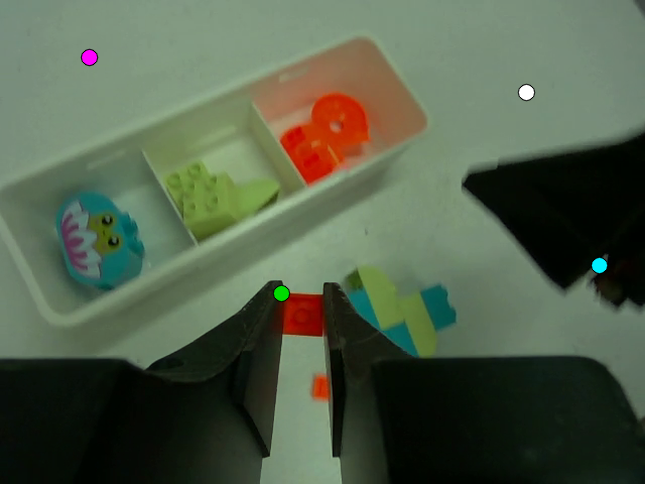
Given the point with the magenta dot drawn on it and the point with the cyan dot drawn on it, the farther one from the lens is the point with the magenta dot drawn on it.
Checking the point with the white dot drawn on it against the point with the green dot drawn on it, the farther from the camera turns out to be the point with the white dot drawn on it.
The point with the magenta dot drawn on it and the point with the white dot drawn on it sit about 16.0 in from each other.
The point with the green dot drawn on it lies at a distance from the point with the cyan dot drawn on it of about 5.5 in.
